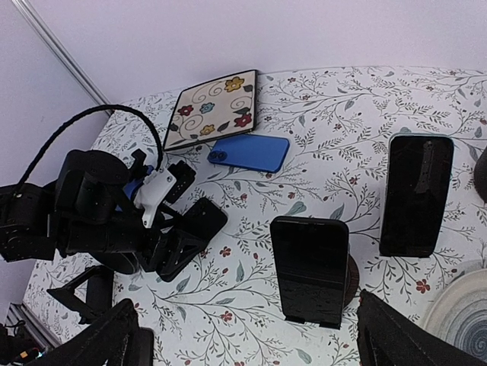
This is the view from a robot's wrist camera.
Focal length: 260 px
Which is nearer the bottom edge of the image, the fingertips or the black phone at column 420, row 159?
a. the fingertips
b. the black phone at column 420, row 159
a. the fingertips
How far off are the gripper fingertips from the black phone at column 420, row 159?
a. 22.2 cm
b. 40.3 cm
a. 22.2 cm
